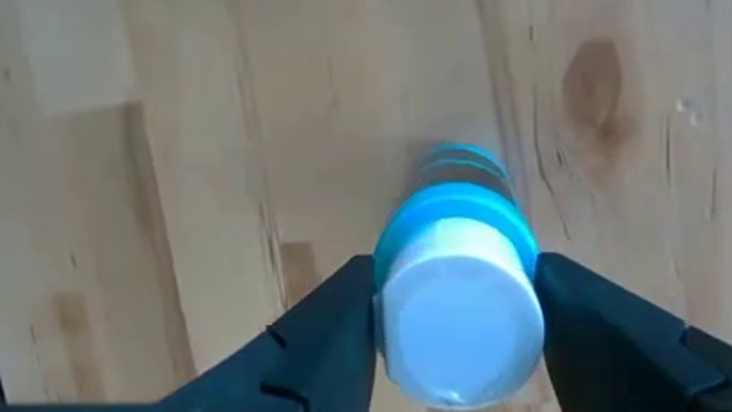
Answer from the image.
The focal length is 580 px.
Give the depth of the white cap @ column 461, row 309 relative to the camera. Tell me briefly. The white cap @ column 461, row 309 sits 8.6cm from the camera.
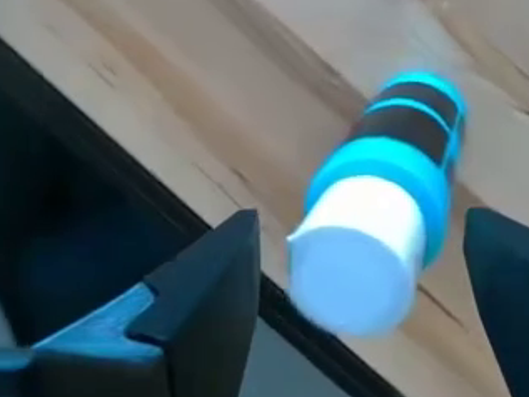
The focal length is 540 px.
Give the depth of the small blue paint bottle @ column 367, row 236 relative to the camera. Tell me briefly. The small blue paint bottle @ column 367, row 236 sits 10.1cm from the camera.
